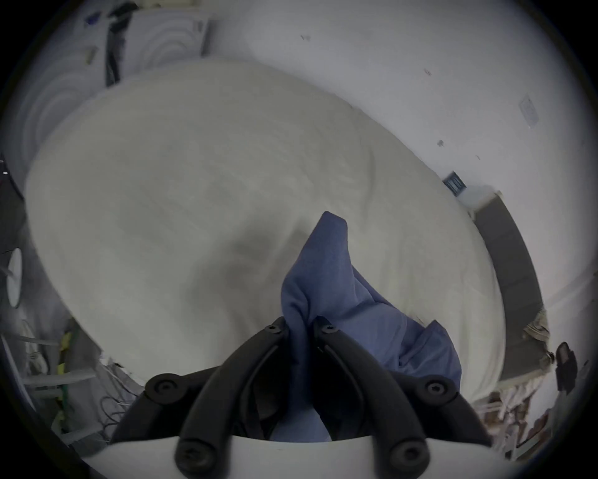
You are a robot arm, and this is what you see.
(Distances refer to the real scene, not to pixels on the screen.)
est. distance the spot at pixel (x=442, y=305) to the spot at pixel (x=419, y=175): 556 millimetres.
the spot at pixel (x=419, y=126) depth from viewpoint: 742 millimetres.
depth reading for the spot at pixel (x=445, y=276): 361 millimetres.
farther from camera (the spot at pixel (x=351, y=351) vs the spot at pixel (x=294, y=143)): The spot at pixel (x=294, y=143).
depth of the spot at pixel (x=419, y=175): 615 millimetres.
the spot at pixel (x=442, y=305) or the spot at pixel (x=272, y=346) farther away: The spot at pixel (x=442, y=305).
real distance the spot at pixel (x=445, y=276) to the spot at pixel (x=419, y=126): 910 millimetres.
